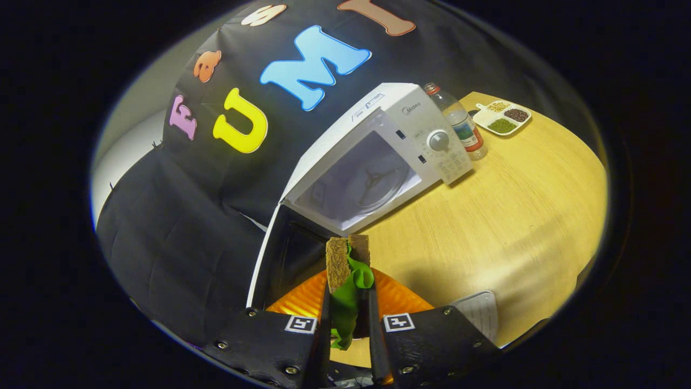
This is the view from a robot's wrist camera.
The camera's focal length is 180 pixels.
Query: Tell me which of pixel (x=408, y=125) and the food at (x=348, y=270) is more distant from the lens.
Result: pixel (x=408, y=125)
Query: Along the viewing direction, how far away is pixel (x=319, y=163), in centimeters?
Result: 32.1 cm
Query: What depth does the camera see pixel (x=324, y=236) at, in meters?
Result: 0.422 m
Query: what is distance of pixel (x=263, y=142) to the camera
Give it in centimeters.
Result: 68.7 cm
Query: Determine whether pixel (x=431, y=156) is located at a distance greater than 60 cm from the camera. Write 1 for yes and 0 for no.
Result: 0
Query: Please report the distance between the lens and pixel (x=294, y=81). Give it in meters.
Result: 0.480 m
